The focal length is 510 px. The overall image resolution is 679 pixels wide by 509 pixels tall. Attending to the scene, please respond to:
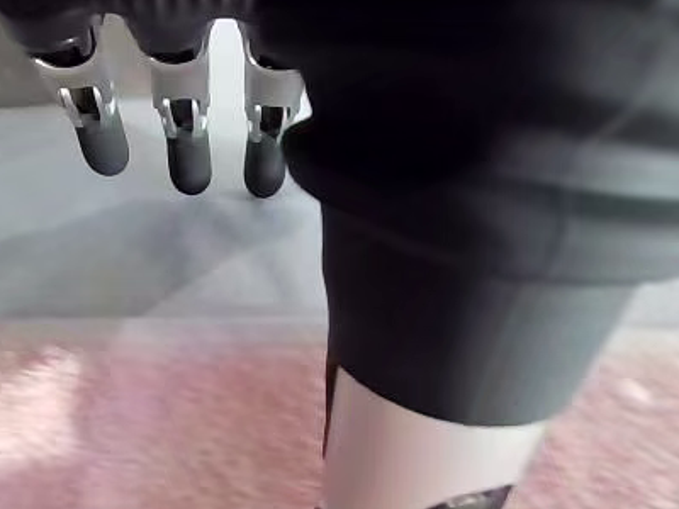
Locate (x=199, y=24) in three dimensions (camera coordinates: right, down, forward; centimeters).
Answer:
(-2.4, -3.9, 8.6)

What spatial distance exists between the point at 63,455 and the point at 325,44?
144 mm

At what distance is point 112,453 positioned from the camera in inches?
5.61

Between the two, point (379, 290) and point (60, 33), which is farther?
point (60, 33)

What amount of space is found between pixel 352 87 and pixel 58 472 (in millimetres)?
144

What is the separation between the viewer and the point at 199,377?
0.497 ft

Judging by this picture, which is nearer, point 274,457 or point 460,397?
point 460,397

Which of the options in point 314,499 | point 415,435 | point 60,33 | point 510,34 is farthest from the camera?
point 314,499

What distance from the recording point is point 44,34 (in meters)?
0.086

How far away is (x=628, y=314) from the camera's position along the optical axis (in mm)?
153

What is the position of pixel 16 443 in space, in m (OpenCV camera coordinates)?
(-0.097, 0.057, 0.144)

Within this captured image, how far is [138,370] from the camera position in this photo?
0.153m

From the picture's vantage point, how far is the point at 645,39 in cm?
4.4

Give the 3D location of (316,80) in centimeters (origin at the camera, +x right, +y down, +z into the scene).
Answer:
(-0.3, -1.9, 5.7)

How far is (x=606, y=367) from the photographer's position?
5.81 inches

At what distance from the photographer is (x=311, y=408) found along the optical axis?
0.479 feet

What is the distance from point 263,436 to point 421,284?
0.343ft

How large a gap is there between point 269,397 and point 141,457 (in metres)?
0.040

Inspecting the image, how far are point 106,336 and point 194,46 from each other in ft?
0.315

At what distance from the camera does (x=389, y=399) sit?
65mm

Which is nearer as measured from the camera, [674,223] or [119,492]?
[674,223]

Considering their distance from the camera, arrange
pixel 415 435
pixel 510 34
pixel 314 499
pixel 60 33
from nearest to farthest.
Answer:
pixel 510 34, pixel 415 435, pixel 60 33, pixel 314 499
